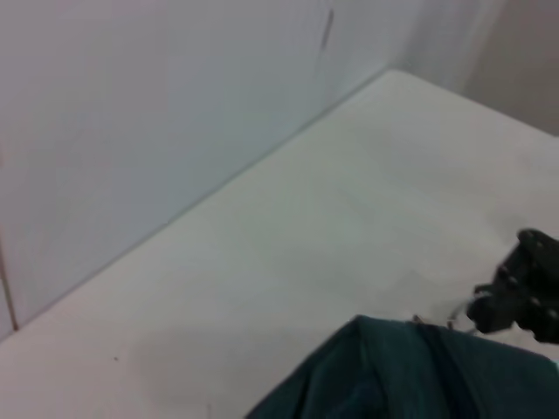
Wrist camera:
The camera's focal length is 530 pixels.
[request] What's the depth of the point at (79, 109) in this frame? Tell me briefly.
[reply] Estimated at 12.1 in.
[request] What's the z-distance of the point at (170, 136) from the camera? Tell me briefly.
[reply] 15.9 in.
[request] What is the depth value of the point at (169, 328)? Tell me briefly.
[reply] About 16.0 in from the camera.
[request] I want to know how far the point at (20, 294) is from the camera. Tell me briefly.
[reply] About 14.2 in.
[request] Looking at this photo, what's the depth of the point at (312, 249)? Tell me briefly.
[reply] Approximately 19.6 in.
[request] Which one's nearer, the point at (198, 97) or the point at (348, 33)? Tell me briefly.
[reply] It's the point at (198, 97).
